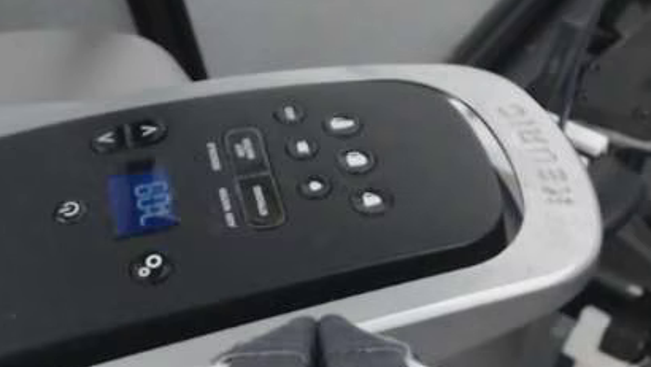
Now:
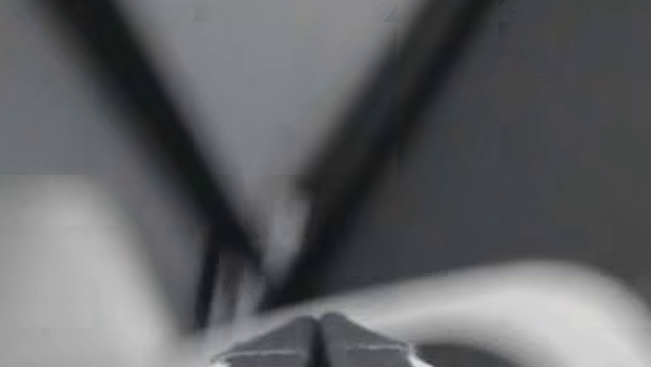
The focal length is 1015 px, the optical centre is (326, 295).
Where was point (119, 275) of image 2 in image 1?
[179, 73]
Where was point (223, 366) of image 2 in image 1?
on the gripper
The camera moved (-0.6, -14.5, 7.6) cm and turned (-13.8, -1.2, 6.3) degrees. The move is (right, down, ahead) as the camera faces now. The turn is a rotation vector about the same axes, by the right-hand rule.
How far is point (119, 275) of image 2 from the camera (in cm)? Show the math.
Match in image 1: (179, 73)
Lens distortion: small
Without the rotation = (179, 73) rotated by (13.8, 1.2, -6.3) degrees = (149, -183)
Parallax in y = -183 - 275 = -458 px
Pixels from centre = -183 - 295 = -478 px
Depth = (focal length * move down - pixels from centre * move ahead) / parallax = (1015 * (-14.5) - (-478) * 7.6) / (-458) = (-14717.5 - (-3632.8)) / (-458) = -11084.7 / (-458) = 24.2 cm
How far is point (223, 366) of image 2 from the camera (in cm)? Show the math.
Match in image 1: it moves with the camera, so can't triangulate
Estimated depth ~ 9.6 cm
